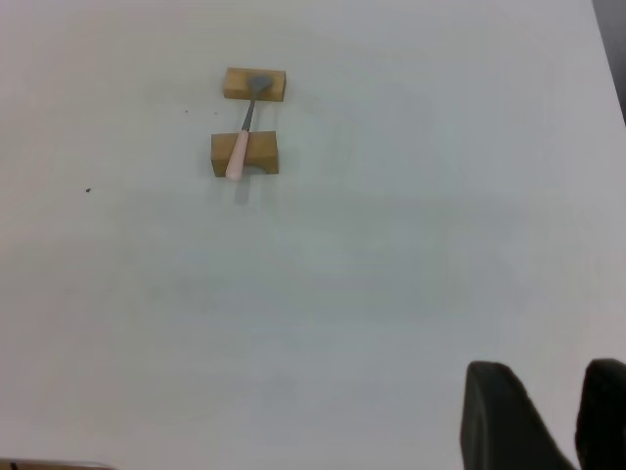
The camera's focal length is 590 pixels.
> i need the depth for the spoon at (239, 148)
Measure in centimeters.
54.7 cm.
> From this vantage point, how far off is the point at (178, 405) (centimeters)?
46.7 cm.
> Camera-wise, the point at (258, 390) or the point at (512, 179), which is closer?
The point at (258, 390).
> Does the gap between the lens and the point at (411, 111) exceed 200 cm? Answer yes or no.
No.
